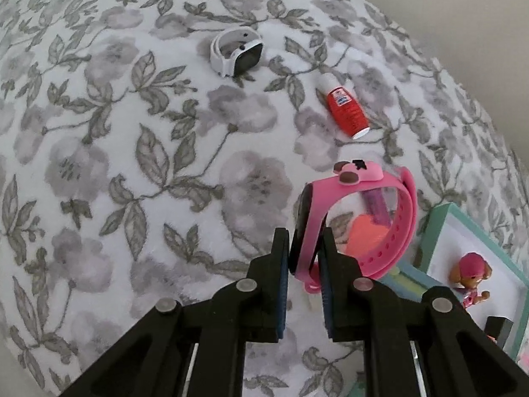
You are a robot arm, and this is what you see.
### If the white smartwatch and the pink watch were accidentally swapped, on which side of the pink watch would the white smartwatch then be, right or left?
right

### If we keep only the pixel columns to the right of the red-and-white bottle at x=346, y=112's center, is the white smartwatch's center kept?
no

### In a depth map where nearer surfaces are rendered brighter, which of the pink watch or the red-and-white bottle at x=346, y=112 would appear brighter?
the pink watch

### If the gripper always grabs whichever remaining object is closest to the camera, would it grab the pink watch later than the white smartwatch?
no

